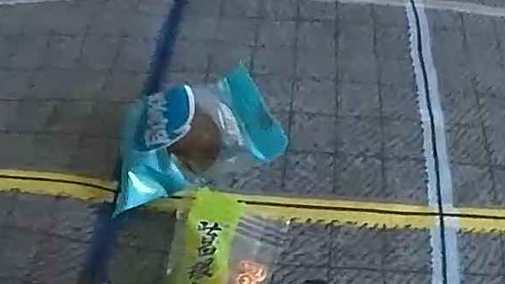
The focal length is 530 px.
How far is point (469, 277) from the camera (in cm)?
14.0
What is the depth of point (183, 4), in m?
0.230
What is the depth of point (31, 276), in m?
0.153
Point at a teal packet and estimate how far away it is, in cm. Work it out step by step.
Position in the image: (184, 135)
Edge pixels: (121, 159), (267, 109)
Size in the image = sqrt((267 - 121)**2 + (159 - 109)**2) = 154 px
True size ~ 4.7 cm
Depth = focal length * true size / size in the image = 530 * 4.7 / 154 = 16.2 cm
